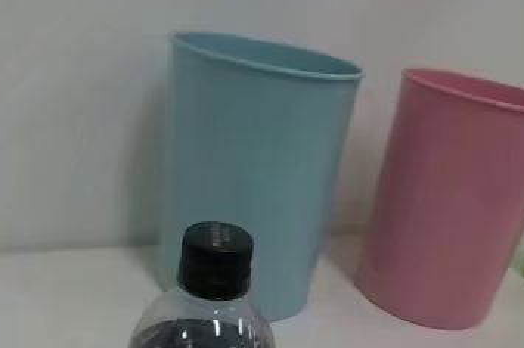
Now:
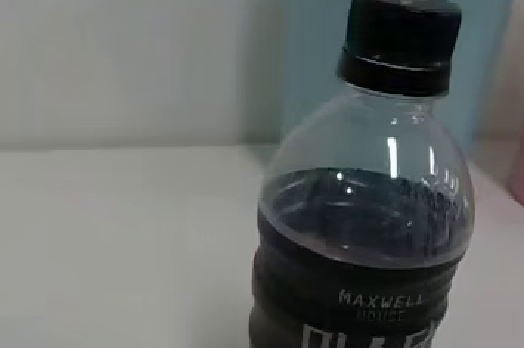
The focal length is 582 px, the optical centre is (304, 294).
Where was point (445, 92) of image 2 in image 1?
[246, 289]
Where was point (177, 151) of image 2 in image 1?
[68, 255]
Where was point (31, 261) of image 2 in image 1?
out of view
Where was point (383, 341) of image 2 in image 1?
out of view
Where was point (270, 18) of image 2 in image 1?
[150, 144]
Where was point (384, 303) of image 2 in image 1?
out of view
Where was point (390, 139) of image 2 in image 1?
[211, 321]
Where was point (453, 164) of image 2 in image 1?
[256, 328]
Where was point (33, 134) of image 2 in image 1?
out of view
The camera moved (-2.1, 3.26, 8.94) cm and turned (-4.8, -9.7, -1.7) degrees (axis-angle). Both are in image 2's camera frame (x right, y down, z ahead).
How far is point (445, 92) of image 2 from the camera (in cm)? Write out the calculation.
Match in image 1: (246, 289)
Lens distortion: small
Corrected for the turn = (246, 289) rotated by (4.8, 9.7, 1.7) degrees = (346, 240)
Shift in y = 240 - 92 = 148 px
Pixels from centre = 240 - 294 = -54 px
Depth = (focal length · move down - pixels from centre · move ahead) / shift = (582 · 3.26 - (-54) · 8.94) / 148 = (1897.32 - (-482.76)) / 148 = 2380.08 / 148 = 16.1 cm
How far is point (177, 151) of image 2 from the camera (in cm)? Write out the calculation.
Match in image 1: (68, 255)
Lens distortion: small
Corrected for the turn = (68, 255) rotated by (4.8, 9.7, 1.7) degrees = (177, 204)
Shift in y = 204 - 151 = 53 px
Pixels from centre = 204 - 294 = -90 px
Depth = (focal length · move down - pixels from centre · move ahead) / shift = (582 · 3.26 - (-90) · 8.94) / 53 = (1897.32 - (-804.6)) / 53 = 2701.92 / 53 = 51.0 cm
